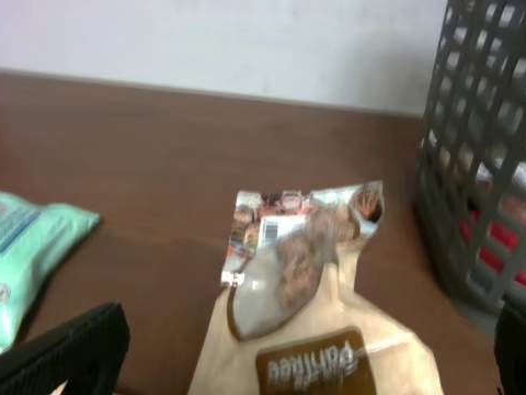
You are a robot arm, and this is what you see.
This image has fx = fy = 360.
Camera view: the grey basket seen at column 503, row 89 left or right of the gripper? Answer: In this image, the grey basket sits on the gripper's right.
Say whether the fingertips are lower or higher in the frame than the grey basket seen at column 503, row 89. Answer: The fingertips are lower in the frame.
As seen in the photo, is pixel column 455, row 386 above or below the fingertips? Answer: In the photo, pixel column 455, row 386 is below the fingertips.
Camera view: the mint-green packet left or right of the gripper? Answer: In this image, the mint-green packet sits on the gripper's left.
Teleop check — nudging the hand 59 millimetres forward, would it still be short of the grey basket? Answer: yep
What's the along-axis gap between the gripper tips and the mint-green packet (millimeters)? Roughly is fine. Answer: In the gripper's forward direction, the gap from the tips to the mint-green packet measures 132 millimetres.
